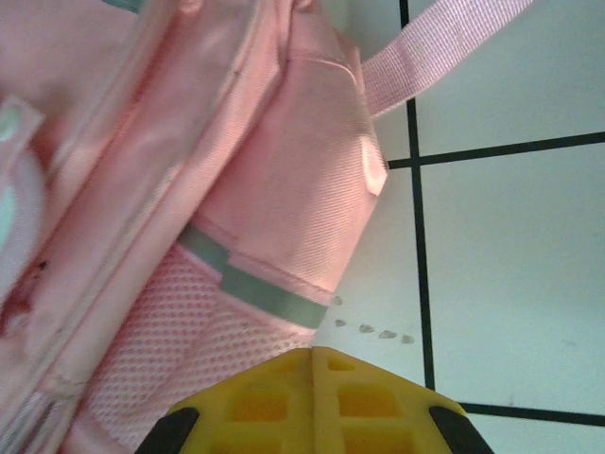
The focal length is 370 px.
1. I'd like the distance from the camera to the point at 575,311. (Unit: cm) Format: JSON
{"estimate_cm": 13.4}
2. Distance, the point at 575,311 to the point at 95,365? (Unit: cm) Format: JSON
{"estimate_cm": 17.6}
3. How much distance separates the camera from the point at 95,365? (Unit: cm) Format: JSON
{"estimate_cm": 13.5}
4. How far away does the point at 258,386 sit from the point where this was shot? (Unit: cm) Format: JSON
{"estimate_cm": 7.2}
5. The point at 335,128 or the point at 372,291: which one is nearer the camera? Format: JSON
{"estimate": "point at 335,128"}
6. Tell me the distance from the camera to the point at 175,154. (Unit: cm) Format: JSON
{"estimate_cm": 12.7}
